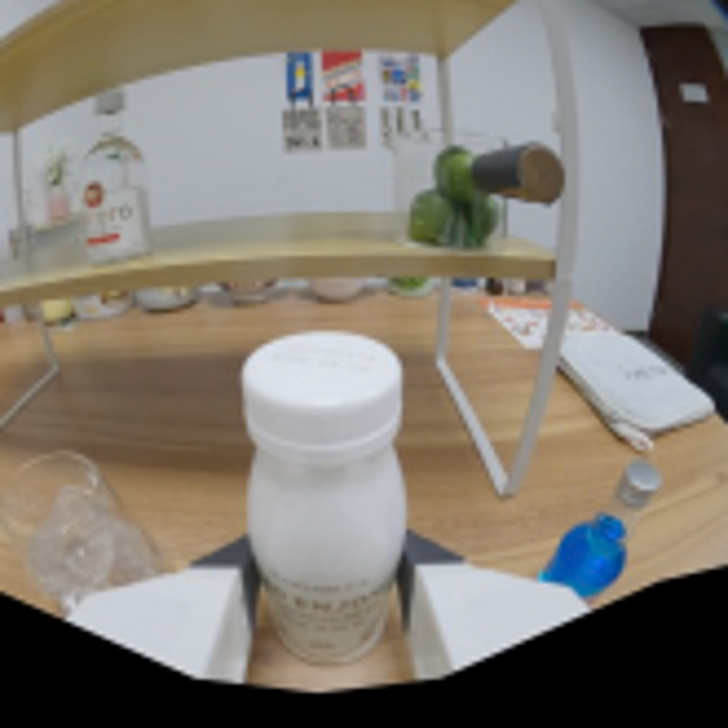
The distance between the camera and the dark bottle at (487, 187) comes out to 13.2 cm.
Along the camera's viewing axis, the white plastic bottle at (324, 491) is 8.8 cm out.
The actual distance between the white plastic bottle at (324, 491) and the small blue bottle at (589, 553) is close to 12.9 cm.
The white pouch at (633, 381) is at a depth of 33.8 cm.
The distance from the camera to the spot at pixel (271, 196) is 178.6 cm.
The small blue bottle at (589, 553) is at a depth of 13.1 cm.
